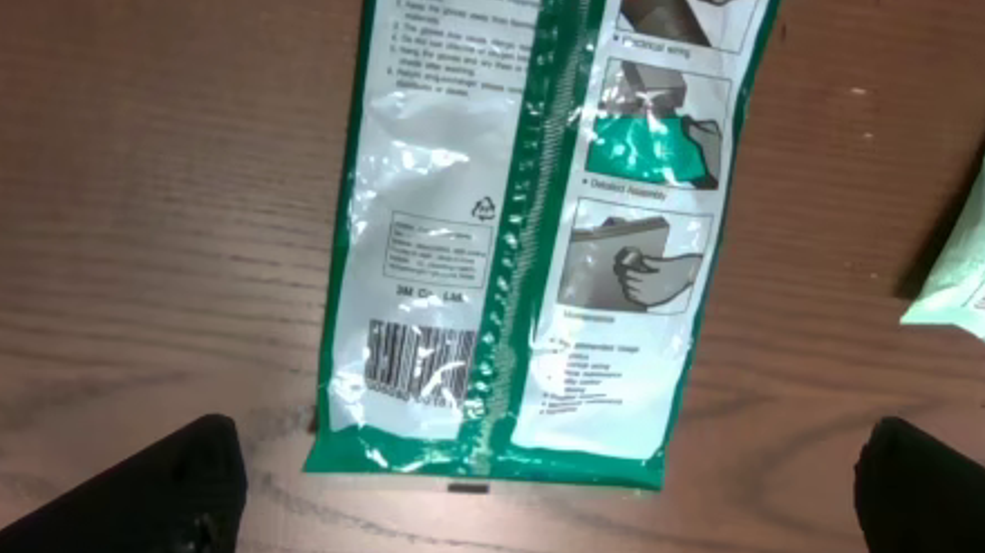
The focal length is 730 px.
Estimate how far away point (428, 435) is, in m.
0.265
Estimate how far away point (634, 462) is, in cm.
28.6
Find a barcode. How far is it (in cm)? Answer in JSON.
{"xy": [417, 354], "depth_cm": 25.4}
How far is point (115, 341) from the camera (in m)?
0.251
